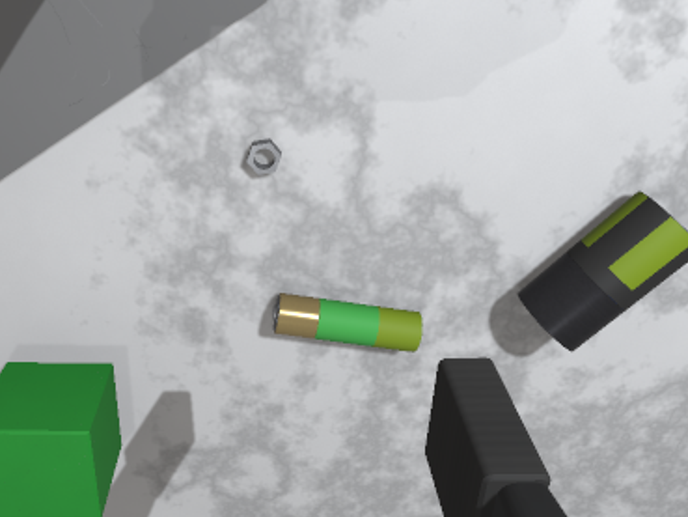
the nut at (263, 167) z distance from camera: 21.6 cm
front-most of the block at (47, 441), the point at (660, 398): the block at (47, 441)
the point at (569, 478) z-depth: 29.3 cm
camera depth of the battery at (347, 321): 23.3 cm
range to the point at (407, 8): 20.3 cm
